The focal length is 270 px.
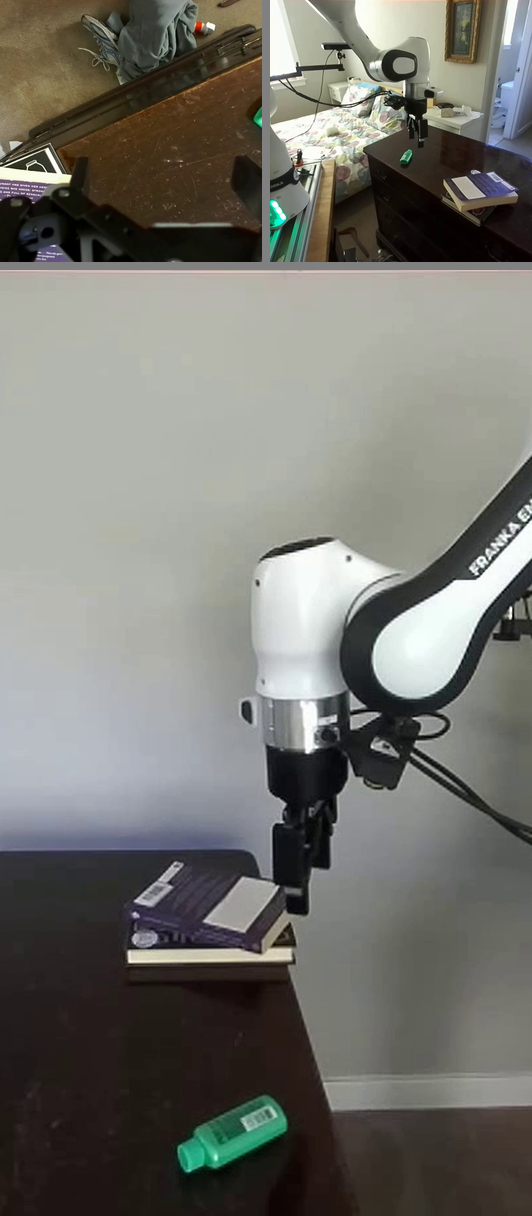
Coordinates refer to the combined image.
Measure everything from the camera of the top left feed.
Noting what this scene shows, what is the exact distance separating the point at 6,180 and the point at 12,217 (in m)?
0.251

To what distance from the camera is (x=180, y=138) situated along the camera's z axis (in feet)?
1.080

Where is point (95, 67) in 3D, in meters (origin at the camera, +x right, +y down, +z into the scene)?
(-0.156, -0.272, 1.137)

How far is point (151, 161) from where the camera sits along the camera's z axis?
1.114 ft

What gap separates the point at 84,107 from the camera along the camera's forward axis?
1.149m

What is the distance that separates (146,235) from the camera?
0.084 metres

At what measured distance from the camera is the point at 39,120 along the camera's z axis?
1.223 metres

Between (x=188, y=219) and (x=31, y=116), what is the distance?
1.035 meters

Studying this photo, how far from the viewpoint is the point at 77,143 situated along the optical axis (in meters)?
0.341

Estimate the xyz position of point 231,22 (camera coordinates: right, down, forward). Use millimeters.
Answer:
(369, -404, 1023)

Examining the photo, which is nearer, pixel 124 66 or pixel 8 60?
pixel 124 66

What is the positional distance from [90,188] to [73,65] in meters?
0.882

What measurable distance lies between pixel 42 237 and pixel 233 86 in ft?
0.883

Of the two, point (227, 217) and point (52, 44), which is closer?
point (227, 217)

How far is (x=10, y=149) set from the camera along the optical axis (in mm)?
1269

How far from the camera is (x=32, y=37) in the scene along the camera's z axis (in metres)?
1.123

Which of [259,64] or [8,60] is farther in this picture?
[8,60]
